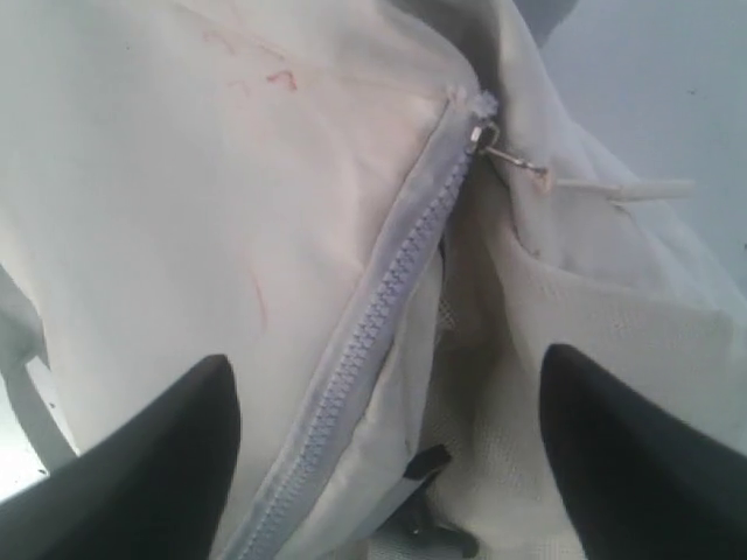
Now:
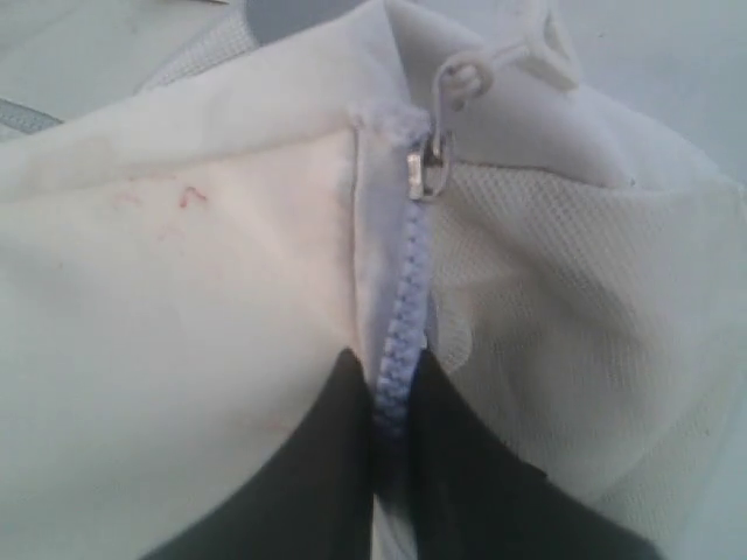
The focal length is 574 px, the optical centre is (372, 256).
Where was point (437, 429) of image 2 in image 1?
on the gripper
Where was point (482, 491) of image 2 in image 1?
on the gripper
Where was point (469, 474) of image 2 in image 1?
on the gripper
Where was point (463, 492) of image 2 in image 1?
on the gripper
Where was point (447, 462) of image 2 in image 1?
on the gripper
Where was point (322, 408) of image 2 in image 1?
on the gripper
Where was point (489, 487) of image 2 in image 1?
on the gripper
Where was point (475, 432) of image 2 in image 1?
on the gripper
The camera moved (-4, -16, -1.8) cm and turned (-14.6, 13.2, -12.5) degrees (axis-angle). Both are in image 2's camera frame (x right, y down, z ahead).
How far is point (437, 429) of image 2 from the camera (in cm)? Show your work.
Match in image 1: it moves with the camera, so can't triangulate
Estimated depth ≈ 8.6 cm
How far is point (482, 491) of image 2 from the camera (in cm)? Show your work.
Match in image 1: it moves with the camera, so can't triangulate
Estimated depth ≈ 6.9 cm
